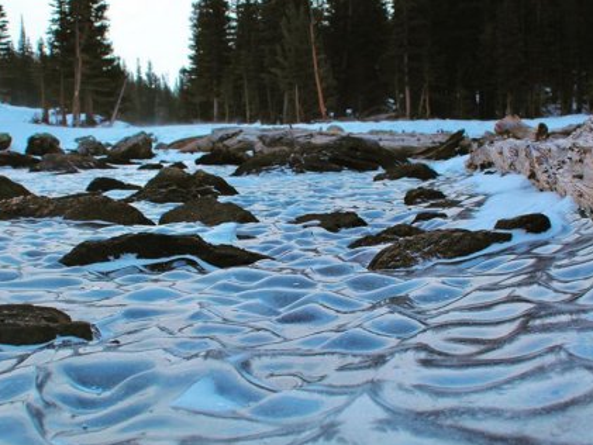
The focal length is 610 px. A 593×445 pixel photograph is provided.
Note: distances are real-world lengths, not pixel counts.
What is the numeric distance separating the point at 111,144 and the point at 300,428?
26.2 m

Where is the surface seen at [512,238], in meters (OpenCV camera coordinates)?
(1.67, 0.12, 4.86)

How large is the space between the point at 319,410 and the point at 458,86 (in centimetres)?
4207

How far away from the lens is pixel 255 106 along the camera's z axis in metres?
53.1

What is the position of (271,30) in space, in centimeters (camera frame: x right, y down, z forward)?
(-194, -1456, 4583)

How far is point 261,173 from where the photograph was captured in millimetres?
14961

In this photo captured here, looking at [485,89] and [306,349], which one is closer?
[306,349]

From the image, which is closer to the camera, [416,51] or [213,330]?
[213,330]

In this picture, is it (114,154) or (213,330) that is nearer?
(213,330)

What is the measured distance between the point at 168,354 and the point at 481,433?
1413 mm

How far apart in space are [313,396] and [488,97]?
147 ft

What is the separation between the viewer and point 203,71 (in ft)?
156

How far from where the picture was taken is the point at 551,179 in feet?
21.4

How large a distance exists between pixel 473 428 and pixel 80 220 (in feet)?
19.5

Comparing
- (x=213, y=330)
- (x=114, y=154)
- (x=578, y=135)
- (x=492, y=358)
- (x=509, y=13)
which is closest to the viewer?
(x=492, y=358)

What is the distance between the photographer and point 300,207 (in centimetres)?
856

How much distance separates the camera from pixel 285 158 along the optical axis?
1588cm

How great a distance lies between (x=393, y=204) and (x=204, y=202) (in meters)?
2.72

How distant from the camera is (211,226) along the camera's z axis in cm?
662

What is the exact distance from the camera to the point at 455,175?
12271 millimetres

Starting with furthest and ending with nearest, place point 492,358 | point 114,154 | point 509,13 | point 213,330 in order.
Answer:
1. point 509,13
2. point 114,154
3. point 213,330
4. point 492,358

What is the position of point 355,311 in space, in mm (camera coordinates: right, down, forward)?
(326, 497, 3432)

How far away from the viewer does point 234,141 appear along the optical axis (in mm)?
24531
